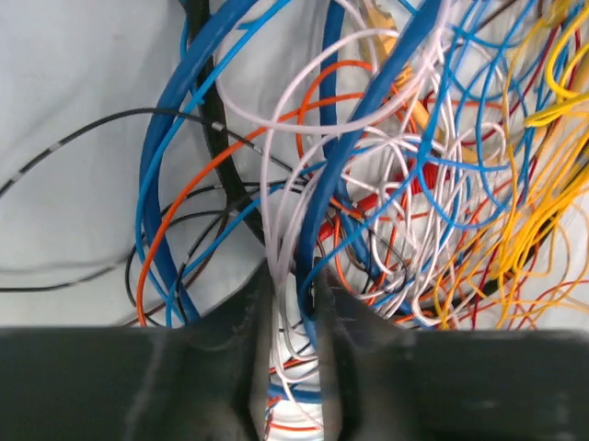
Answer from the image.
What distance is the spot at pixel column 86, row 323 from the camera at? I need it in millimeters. 132
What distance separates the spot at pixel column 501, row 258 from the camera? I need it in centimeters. 22.4
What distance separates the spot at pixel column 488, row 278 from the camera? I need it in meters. 0.226
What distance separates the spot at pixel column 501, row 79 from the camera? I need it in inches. 6.7
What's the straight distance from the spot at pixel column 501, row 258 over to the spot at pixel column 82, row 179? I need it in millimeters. 228
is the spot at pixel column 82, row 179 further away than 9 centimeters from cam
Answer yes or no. Yes
